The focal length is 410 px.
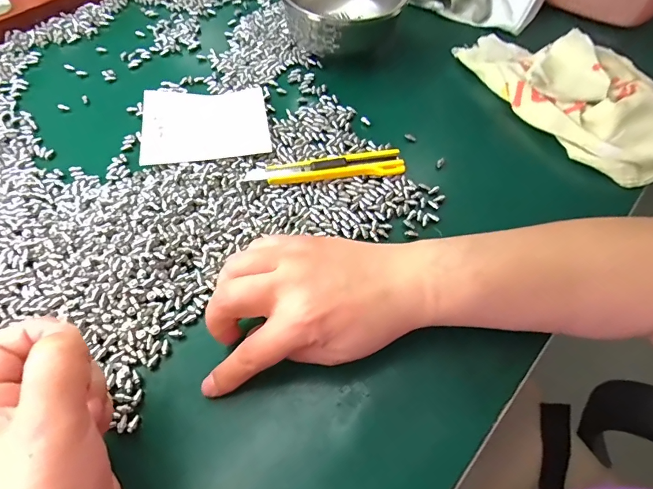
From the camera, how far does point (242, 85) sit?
397mm

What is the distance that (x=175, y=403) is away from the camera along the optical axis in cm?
24.4

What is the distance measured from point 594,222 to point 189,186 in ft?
0.939

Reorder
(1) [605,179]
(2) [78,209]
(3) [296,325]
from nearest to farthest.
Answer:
(3) [296,325], (2) [78,209], (1) [605,179]

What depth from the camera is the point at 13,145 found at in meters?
0.335

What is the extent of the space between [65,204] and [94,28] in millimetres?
250

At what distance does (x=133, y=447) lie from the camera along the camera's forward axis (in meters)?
0.225

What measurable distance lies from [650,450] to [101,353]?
0.480m

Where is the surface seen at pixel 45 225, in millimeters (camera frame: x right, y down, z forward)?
(-213, -14, 291)

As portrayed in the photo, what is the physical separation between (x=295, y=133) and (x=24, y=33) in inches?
12.72

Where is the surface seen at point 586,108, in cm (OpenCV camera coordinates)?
(22.4, -11.8, 37.1)

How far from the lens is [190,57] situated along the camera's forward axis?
0.422m

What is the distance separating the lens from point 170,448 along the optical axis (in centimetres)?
22.8

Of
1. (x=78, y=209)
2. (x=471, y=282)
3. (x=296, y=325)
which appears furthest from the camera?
(x=78, y=209)

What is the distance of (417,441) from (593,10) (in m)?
0.518

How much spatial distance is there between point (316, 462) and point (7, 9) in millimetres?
529

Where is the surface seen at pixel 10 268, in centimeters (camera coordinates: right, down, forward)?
(-22.8, 1.7, 27.5)

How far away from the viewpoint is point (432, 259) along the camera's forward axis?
0.247 m

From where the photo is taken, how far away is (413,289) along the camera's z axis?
0.779 ft

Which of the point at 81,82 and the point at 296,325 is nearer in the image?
the point at 296,325

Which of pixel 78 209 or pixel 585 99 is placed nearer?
pixel 78 209

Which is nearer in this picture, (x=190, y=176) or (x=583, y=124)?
(x=190, y=176)

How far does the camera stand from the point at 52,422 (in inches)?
5.68
